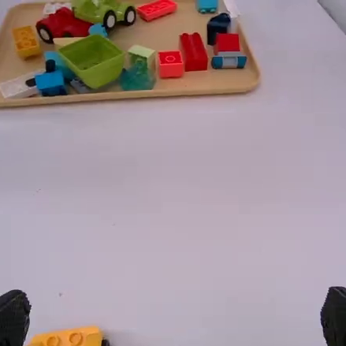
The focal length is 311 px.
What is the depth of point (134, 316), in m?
0.253
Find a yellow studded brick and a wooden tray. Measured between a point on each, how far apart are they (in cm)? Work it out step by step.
Yellow studded brick: pixel (27, 42), depth ~ 43.8 cm
Wooden tray: pixel (160, 92), depth ~ 40.1 cm
Offset in the image plane ~ 21.1 cm
Depth offset = 43.8 - 40.1 = 3.7 cm
Total distance = sqrt(offset in the image plane**2 + depth offset**2) = sqrt(21.1**2 + 3.7**2) = 21.4 cm
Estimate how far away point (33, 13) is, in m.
0.529
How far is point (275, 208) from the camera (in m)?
0.313
